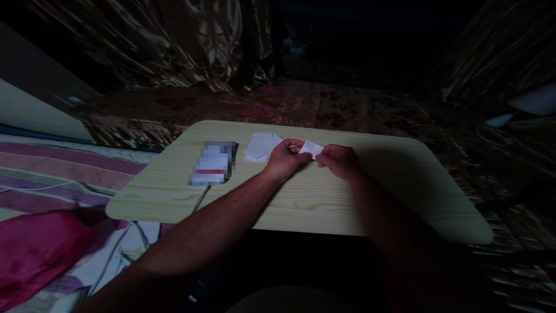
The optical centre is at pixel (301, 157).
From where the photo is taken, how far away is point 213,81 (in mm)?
906

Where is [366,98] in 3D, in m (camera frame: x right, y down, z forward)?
(0.527, -0.633, 1.108)

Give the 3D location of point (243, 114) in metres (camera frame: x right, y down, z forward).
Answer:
(-0.340, -0.336, 0.810)

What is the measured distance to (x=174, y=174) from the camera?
304mm

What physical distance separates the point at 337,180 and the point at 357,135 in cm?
23.9

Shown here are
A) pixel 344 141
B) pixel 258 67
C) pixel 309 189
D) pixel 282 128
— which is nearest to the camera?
pixel 309 189

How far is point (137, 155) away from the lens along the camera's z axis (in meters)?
0.727

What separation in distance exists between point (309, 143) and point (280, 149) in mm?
67

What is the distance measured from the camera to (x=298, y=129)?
18.50 inches

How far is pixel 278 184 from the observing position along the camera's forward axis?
0.287 metres

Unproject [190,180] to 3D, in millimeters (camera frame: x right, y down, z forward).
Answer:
(-243, 66, 301)

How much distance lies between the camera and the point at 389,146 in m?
0.428

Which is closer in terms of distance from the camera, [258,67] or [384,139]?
[384,139]

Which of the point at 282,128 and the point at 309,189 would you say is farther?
the point at 282,128

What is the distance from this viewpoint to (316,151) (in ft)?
1.010

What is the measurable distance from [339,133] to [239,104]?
756mm

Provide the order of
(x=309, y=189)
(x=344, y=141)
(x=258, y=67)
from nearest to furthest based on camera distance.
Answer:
(x=309, y=189) < (x=344, y=141) < (x=258, y=67)

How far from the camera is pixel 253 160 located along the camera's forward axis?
36.3 cm

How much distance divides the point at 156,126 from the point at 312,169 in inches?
35.95

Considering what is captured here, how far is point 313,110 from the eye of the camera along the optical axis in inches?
35.85

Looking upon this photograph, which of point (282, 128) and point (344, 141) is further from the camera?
point (282, 128)

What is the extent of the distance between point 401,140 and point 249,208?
540 millimetres

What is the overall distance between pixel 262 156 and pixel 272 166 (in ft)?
0.403
